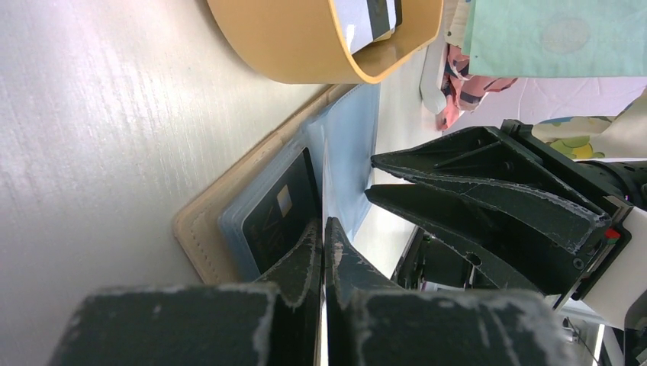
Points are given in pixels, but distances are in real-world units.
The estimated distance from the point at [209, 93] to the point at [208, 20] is 2.1 centimeters.
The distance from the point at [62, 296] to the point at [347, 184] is 14.0 centimeters.
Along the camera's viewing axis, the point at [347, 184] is 19.1 centimeters out.
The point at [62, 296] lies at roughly 7.1 centimeters from the camera.
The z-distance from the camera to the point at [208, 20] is 9.9 centimeters.
